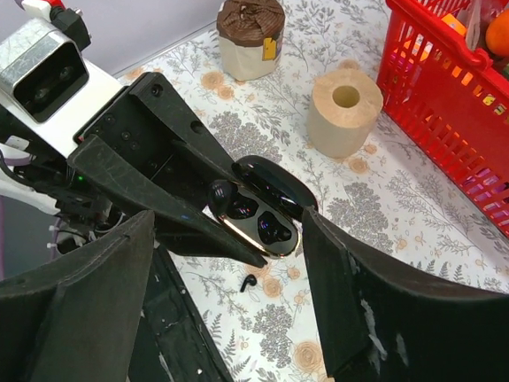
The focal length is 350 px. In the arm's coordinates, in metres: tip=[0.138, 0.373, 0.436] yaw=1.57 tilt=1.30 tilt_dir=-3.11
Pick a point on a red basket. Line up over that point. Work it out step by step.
Red basket: at (452, 103)
Spot straight below the gripper: (238, 241)
Offset right in the picture ≈ 0.264 m
Offset up in the picture ≈ 0.226 m
Picture right, in the arm's axes = (cos(yaw), sin(yaw)) = (cos(1.57), sin(1.57)) = (0.001, 1.000)
Picture up, in the arm's axes = (-sin(yaw), cos(yaw)) = (-1.000, 0.001)
Move = offset right * picture right + offset up * picture up = 0.264 * (0.001, 1.000) + 0.226 * (-1.000, 0.001) = (-0.226, 0.264) m
Target = tip + move = (0.138, 0.373) + (-0.226, 0.264) = (-0.088, 0.637) m
Distance to move = sqrt((-0.226)^2 + 0.264^2) = 0.348 m
Lined up before the move (within 0.02 m)? 0.348 >= 0.02, so no
